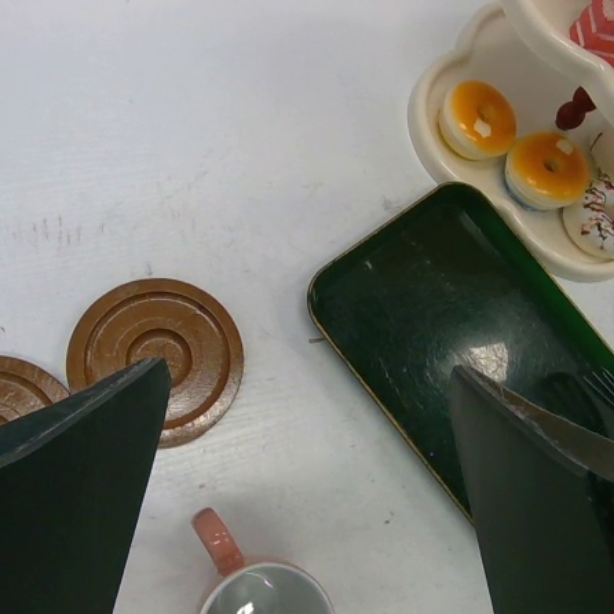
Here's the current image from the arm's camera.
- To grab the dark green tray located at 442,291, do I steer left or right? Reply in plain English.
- Right, I think.
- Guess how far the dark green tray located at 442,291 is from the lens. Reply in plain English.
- Maybe 0.42 meters.
